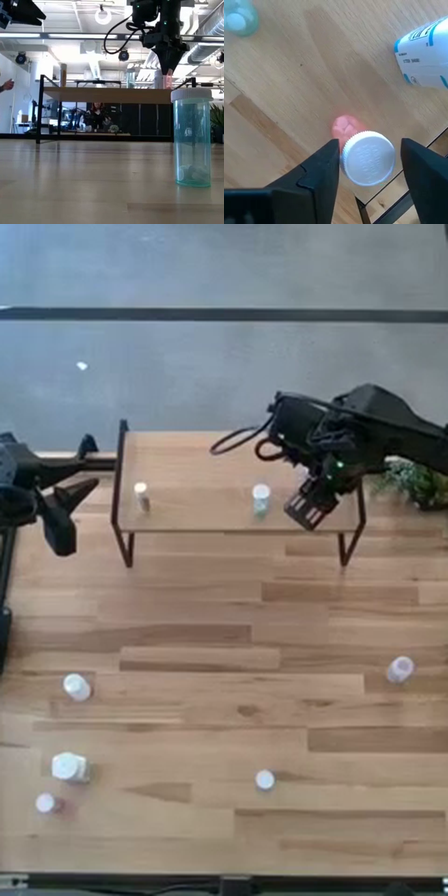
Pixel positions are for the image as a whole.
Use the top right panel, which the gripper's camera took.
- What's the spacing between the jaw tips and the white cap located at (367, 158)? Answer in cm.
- 1.3 cm
